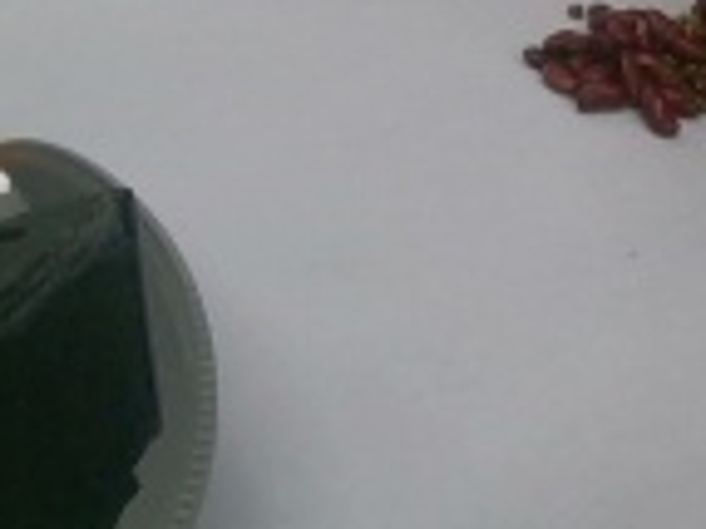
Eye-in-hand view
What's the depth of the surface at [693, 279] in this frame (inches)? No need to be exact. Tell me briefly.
The camera is separated from the surface at [693, 279] by 10in.
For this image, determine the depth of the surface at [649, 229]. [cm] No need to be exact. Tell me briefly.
The camera sees the surface at [649, 229] at a depth of 26cm.
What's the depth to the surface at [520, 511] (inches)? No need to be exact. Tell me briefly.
The surface at [520, 511] appears at a camera distance of 8in.
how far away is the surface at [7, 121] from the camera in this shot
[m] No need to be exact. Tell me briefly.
From the lens, the surface at [7, 121] is about 0.28m away.
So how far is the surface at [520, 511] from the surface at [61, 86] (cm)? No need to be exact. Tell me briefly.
The estimated distance from the surface at [61, 86] to the surface at [520, 511] is 17cm.
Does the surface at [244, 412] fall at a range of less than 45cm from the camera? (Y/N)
Y
